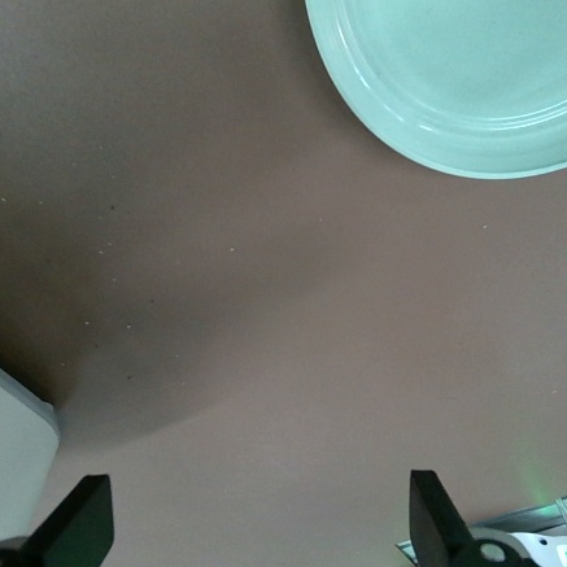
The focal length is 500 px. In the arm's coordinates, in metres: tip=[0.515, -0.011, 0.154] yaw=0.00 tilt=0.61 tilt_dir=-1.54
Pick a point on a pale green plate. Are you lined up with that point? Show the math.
Pale green plate: pixel (489, 77)
Going straight down, the gripper lands at: (268, 220)
Offset right in the picture ≈ 0.109 m
Offset up in the picture ≈ 0.079 m
Picture right, in the arm's axes = (cos(yaw), sin(yaw)) = (cos(0.00), sin(0.00)) = (1.000, 0.000)
Picture up, in the arm's axes = (-sin(yaw), cos(yaw)) = (0.000, 1.000)
Move = offset right × picture right + offset up × picture up = 0.109 × (1.000, 0.000) + 0.079 × (0.000, 1.000) = (0.109, 0.079) m
Target = tip + move = (0.515, -0.011) + (0.109, 0.079) = (0.624, 0.068) m
Length of the move = √(0.109² + 0.079²) = 0.135 m
Lined up (within 0.02 m)? 0.135 ≥ 0.02, so no
